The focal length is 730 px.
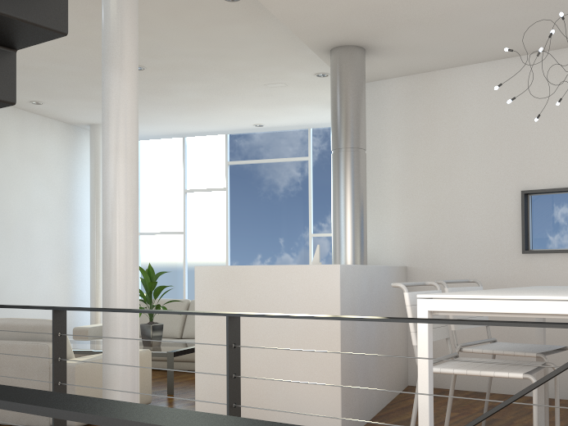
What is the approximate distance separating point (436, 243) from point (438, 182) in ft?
1.40

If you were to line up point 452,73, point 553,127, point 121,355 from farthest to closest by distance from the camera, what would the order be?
point 452,73 > point 553,127 > point 121,355

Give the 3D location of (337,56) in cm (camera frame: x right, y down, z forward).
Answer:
(33, -96, 454)

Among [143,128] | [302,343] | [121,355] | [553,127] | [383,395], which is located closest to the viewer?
[121,355]

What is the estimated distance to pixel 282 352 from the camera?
3436 millimetres

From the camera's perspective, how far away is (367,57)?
15.7 feet

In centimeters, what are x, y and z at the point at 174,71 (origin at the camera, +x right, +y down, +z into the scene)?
(-86, -112, 586)

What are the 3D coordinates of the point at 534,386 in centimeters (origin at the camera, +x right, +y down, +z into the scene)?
(44, 30, 124)

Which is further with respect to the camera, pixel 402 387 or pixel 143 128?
pixel 143 128

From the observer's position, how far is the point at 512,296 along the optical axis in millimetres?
2275

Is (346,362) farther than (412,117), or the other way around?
(412,117)

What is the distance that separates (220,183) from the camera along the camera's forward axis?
8501mm

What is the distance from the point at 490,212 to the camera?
479 cm

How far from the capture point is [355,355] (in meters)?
3.61

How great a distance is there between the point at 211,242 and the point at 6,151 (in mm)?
2513

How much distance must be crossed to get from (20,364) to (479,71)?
339 centimetres

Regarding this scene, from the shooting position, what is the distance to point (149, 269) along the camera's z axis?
5.20 metres

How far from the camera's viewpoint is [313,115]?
746 centimetres

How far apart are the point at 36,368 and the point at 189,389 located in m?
1.40

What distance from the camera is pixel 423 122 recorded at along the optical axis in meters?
5.12

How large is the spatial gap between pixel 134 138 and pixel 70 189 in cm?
508

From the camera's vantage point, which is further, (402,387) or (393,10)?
(402,387)

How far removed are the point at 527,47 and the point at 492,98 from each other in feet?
1.33
